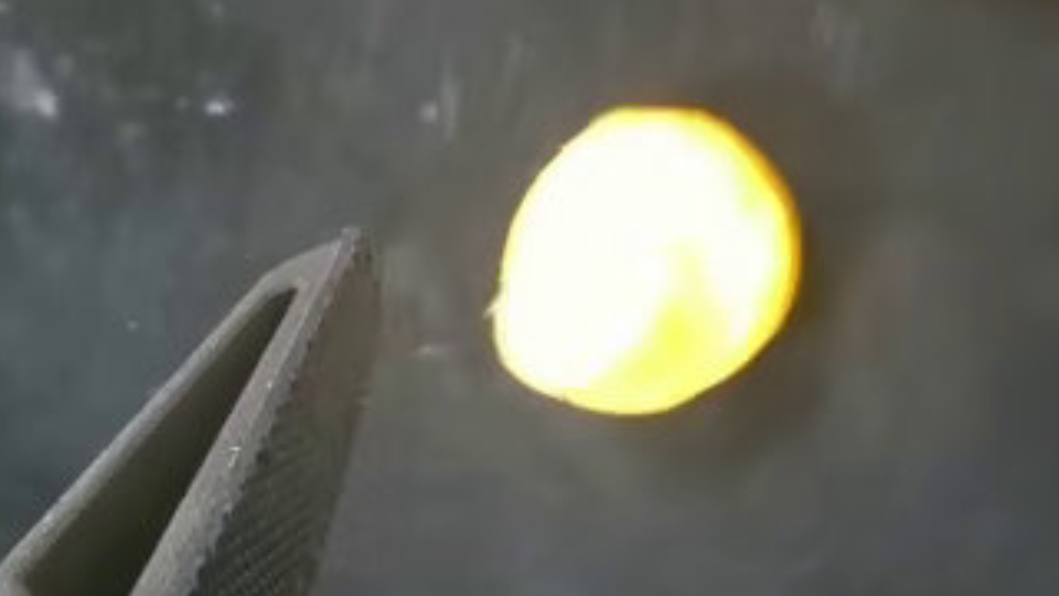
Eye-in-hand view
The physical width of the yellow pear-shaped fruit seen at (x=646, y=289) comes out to 63 mm.
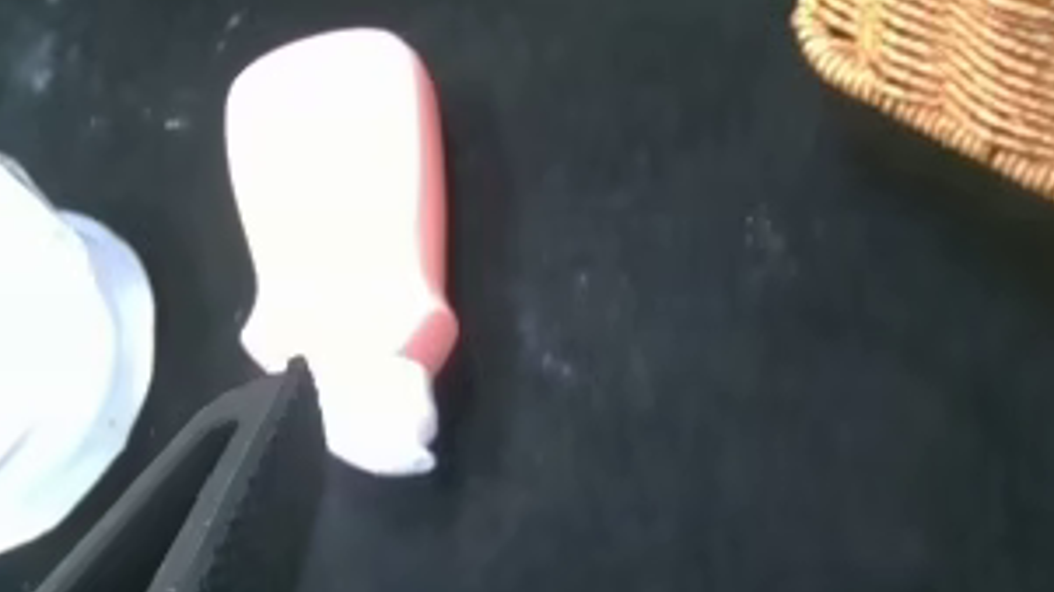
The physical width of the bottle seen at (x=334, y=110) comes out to 48 mm.
